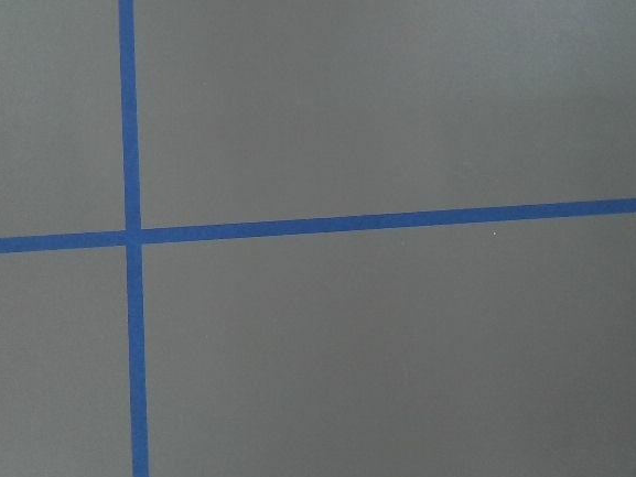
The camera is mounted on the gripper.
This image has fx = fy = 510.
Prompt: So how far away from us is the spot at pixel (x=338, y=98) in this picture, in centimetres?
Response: 35.6

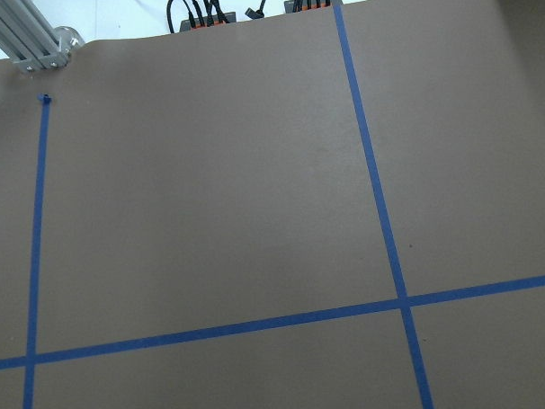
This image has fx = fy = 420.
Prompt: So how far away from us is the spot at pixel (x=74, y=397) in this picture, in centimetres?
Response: 42.6

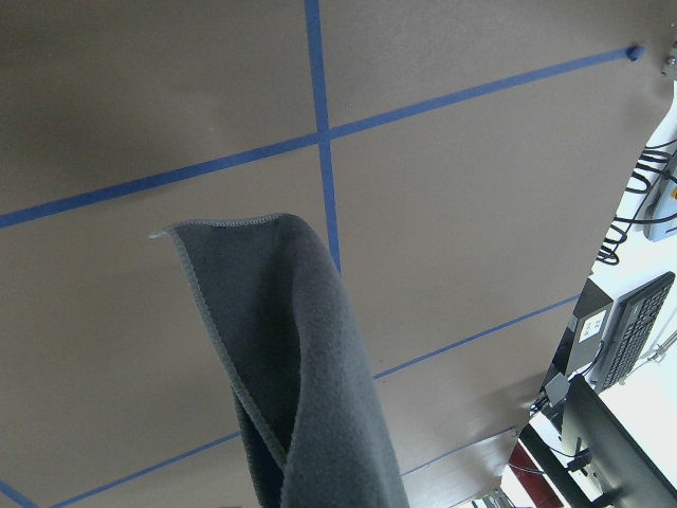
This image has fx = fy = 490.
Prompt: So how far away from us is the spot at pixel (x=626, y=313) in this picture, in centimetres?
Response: 111.9

